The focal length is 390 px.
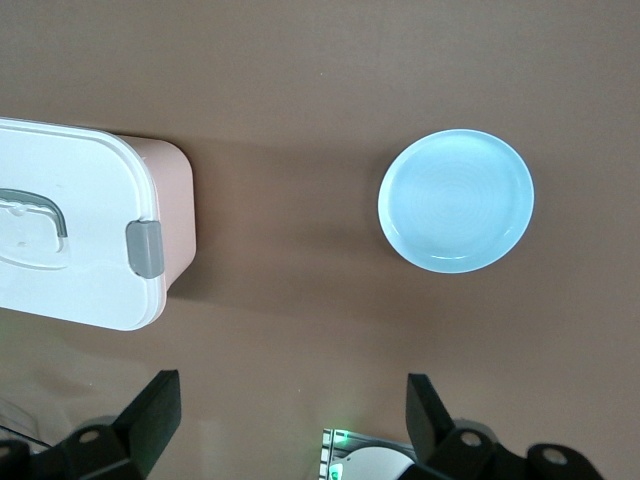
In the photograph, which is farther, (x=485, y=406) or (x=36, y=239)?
(x=485, y=406)

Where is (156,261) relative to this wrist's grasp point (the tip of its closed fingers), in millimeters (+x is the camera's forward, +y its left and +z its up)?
(265, 174, 38)

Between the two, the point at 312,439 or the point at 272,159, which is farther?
the point at 312,439

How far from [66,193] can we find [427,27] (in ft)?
1.43

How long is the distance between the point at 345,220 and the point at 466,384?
1.037 feet

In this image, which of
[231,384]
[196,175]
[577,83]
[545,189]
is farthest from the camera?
[231,384]

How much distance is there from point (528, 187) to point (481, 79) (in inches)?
5.34

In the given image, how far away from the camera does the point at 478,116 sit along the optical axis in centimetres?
44.9

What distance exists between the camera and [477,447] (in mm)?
100

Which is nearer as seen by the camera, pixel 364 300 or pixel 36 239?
pixel 36 239

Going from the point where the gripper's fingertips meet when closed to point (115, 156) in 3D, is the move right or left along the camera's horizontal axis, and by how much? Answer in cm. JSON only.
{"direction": "left", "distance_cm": 19.9}

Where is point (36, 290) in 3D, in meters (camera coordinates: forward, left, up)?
(0.472, 0.353, -0.060)

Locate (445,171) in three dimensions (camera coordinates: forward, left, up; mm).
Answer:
(471, -150, 86)

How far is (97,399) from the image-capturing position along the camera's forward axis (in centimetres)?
76.7

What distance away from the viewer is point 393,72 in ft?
1.47

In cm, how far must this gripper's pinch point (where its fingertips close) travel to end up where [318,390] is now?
51.9

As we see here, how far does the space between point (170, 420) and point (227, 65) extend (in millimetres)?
449

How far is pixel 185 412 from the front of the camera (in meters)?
0.73

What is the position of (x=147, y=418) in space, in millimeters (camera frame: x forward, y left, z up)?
(121, 55, -56)

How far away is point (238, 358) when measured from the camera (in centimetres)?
65.5

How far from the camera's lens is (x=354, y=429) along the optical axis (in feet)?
2.18

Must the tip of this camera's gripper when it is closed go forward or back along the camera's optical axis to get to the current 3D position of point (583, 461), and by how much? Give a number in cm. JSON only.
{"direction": "back", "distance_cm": 6.9}

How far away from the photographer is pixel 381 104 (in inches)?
18.28

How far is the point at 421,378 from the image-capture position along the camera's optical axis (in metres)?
0.14

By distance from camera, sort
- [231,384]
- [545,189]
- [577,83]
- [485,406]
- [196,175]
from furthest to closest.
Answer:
[231,384] > [485,406] > [196,175] > [545,189] > [577,83]

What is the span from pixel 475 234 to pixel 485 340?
0.17 meters

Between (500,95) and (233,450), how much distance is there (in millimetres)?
750
